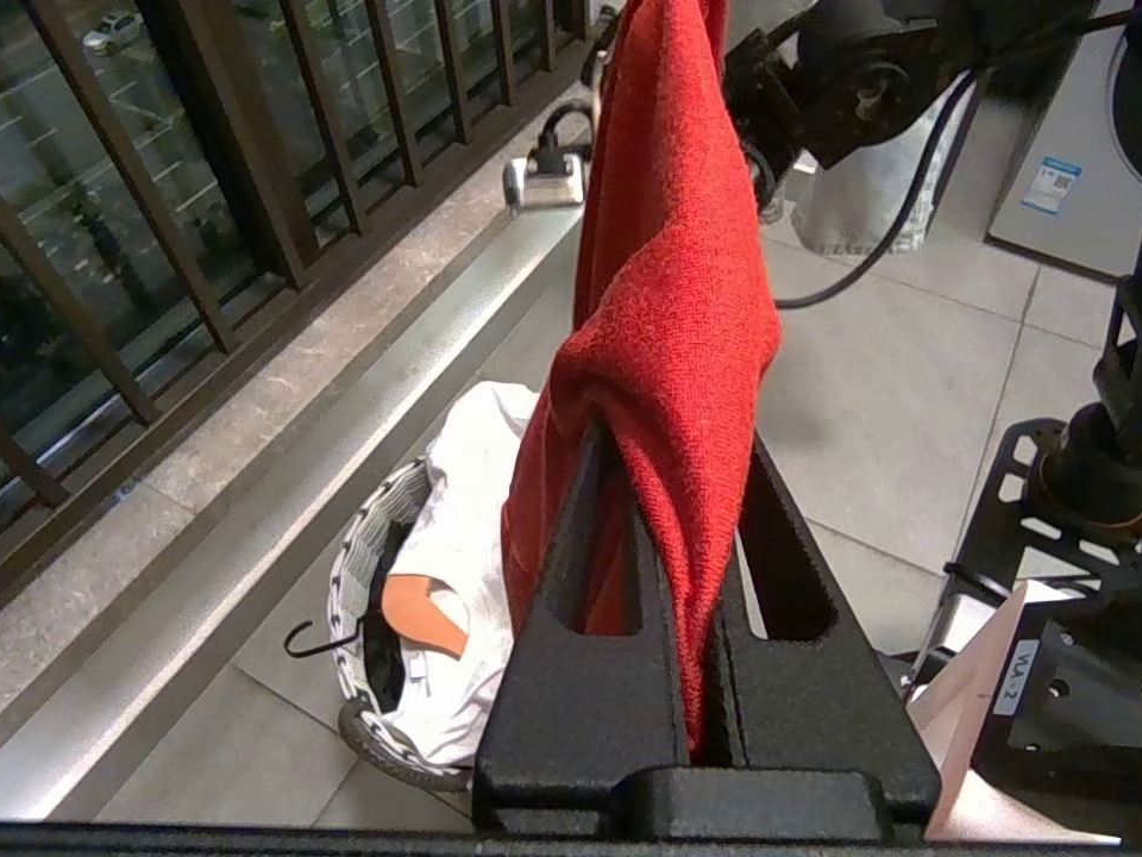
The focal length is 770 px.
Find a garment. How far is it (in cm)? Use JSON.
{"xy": [450, 551], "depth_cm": 80.2}
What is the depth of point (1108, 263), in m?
1.499
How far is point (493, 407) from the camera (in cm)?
87.6
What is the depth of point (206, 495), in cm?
91.1
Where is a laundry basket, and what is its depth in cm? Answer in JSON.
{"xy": [391, 507], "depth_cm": 85.5}
